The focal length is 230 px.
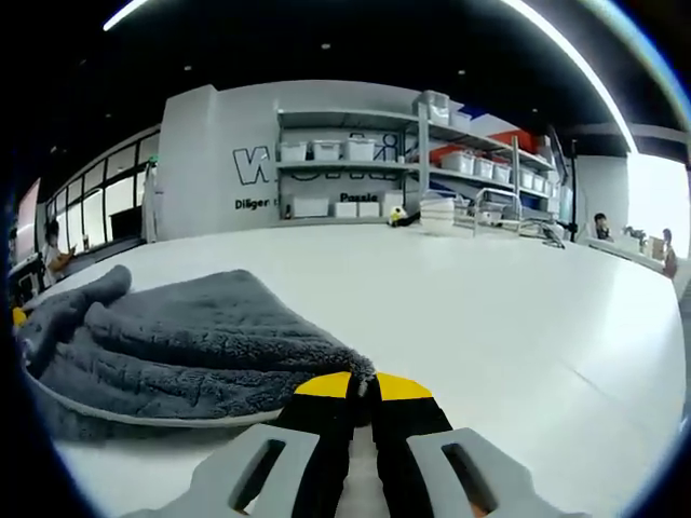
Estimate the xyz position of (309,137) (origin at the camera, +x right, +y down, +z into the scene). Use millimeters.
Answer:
(-564, -1568, 2314)

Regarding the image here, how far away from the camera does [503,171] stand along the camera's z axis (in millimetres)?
2369

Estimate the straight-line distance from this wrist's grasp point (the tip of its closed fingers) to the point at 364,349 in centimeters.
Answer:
2.9

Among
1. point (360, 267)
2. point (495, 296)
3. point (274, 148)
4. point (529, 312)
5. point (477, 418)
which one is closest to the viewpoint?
point (477, 418)

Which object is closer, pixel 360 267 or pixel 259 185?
pixel 360 267

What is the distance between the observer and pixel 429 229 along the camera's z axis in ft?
2.43

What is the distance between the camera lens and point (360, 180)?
2.60m

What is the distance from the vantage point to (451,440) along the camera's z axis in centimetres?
6.0

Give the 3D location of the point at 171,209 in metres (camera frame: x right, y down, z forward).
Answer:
(-2.300, -0.759, 2.055)

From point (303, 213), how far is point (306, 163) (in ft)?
1.77

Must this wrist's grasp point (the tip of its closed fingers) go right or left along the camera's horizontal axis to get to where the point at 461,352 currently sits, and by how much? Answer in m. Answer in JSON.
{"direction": "right", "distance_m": 0.063}

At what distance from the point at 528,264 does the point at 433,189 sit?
2.74 meters

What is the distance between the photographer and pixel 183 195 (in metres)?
2.08

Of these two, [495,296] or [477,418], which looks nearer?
[477,418]

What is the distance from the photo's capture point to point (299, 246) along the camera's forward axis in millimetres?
532

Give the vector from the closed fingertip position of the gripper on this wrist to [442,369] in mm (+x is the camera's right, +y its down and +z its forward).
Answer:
(43, 8, 3)

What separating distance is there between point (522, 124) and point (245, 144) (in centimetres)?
454.8

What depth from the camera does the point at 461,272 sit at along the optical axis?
0.33 metres

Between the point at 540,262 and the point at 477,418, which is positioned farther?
the point at 540,262

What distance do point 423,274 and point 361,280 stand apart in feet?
0.31

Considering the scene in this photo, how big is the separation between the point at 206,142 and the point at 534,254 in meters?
3.11

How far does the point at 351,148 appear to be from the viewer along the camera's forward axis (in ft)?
6.37

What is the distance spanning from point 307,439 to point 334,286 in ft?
0.72

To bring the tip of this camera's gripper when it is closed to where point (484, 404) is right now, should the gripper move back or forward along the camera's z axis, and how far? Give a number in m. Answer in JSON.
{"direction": "back", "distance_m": 0.031}

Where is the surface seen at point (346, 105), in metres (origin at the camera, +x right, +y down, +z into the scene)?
(-0.142, -2.065, 2.298)

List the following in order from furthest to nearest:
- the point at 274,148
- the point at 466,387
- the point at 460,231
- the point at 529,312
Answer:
the point at 274,148, the point at 460,231, the point at 529,312, the point at 466,387

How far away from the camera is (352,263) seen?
0.38 meters
